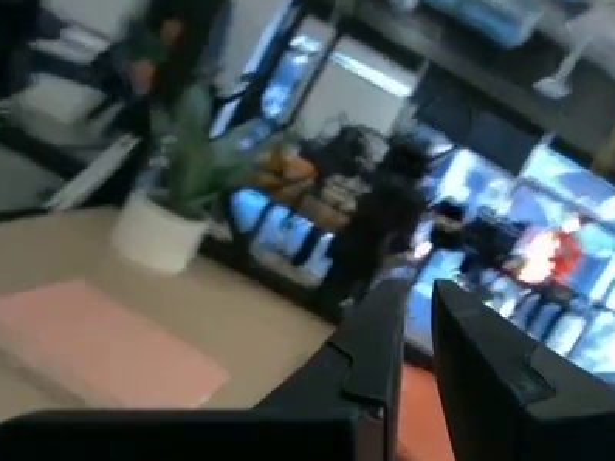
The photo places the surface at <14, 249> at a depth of 22.0 inches.
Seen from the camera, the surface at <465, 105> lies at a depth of 113.6 inches.
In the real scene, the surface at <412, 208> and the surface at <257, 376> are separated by 10.1 inches, point to point.
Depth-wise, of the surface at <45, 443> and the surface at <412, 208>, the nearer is the surface at <45, 443>.
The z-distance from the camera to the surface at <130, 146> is 29.7 inches.
